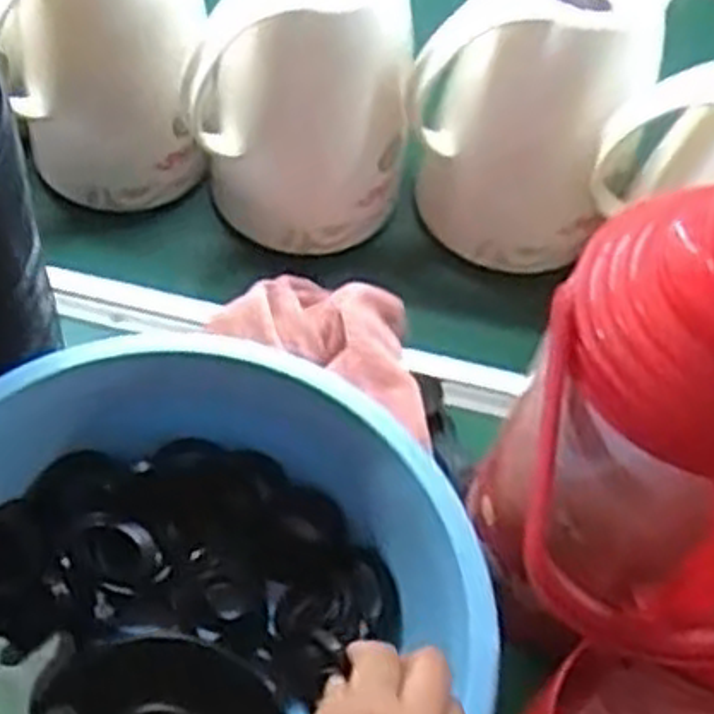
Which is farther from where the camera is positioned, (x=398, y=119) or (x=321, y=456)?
(x=398, y=119)

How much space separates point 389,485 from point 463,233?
0.970 ft

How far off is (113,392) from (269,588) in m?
0.177

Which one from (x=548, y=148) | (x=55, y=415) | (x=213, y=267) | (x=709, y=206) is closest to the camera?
(x=709, y=206)

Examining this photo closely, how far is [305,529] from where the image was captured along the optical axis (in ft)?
2.443

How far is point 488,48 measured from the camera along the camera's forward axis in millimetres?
782

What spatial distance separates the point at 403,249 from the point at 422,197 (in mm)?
48

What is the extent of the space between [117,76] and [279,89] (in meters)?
0.162

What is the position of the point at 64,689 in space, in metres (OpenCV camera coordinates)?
(-0.174, 0.198, 0.623)

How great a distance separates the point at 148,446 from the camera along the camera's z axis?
731mm

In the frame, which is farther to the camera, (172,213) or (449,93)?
(172,213)

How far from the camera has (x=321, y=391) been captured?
2.263 ft

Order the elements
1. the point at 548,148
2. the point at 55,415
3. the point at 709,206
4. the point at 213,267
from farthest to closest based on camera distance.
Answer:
1. the point at 213,267
2. the point at 548,148
3. the point at 55,415
4. the point at 709,206

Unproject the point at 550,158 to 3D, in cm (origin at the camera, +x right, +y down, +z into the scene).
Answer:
(13.7, -14.3, 82.3)

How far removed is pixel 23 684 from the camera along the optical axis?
565mm

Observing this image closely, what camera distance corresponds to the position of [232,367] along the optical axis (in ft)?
2.288

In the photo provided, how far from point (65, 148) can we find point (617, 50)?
1.365 feet

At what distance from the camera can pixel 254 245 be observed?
912mm

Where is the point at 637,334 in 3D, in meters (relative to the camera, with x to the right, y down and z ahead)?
(0.133, -0.010, 0.550)

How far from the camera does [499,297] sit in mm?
919

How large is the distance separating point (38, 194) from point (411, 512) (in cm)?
45.9

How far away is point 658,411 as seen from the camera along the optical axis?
53.3 centimetres

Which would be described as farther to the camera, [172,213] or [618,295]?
[172,213]
